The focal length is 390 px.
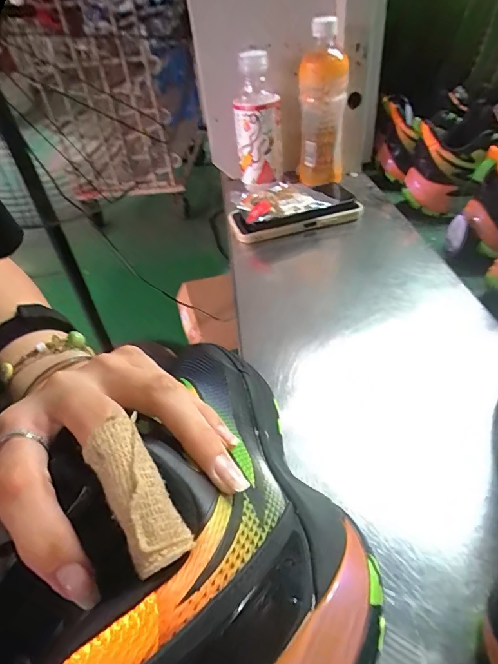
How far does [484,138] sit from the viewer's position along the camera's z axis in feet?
1.589

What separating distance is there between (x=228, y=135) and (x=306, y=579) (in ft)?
1.980

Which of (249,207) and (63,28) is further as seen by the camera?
(63,28)

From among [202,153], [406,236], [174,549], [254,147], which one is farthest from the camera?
[202,153]

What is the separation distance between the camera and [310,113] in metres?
0.548

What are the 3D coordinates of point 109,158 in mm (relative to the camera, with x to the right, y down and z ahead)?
(-660, -817, 1901)

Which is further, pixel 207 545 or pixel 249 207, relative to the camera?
pixel 249 207

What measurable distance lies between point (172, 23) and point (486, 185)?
8.008 ft

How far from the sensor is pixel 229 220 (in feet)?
1.787

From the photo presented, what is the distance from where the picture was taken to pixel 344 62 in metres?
0.496

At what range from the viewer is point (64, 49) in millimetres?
1621

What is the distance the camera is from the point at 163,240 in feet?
6.840

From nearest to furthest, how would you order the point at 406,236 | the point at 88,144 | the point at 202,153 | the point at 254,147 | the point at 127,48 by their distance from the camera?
1. the point at 406,236
2. the point at 254,147
3. the point at 127,48
4. the point at 88,144
5. the point at 202,153

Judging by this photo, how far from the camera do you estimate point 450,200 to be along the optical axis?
55.4cm

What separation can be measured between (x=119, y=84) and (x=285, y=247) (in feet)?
5.193

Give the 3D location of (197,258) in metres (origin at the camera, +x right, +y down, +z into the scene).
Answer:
(-0.263, -0.378, 2.040)

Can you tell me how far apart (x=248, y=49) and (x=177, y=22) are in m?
2.139

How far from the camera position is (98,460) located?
13.1cm

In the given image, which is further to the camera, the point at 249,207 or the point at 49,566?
the point at 249,207

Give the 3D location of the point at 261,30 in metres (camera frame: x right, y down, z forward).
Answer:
(0.018, -0.419, 0.559)

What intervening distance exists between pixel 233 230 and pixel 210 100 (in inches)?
8.89

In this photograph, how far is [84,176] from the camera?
1970 millimetres

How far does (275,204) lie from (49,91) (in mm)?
1800
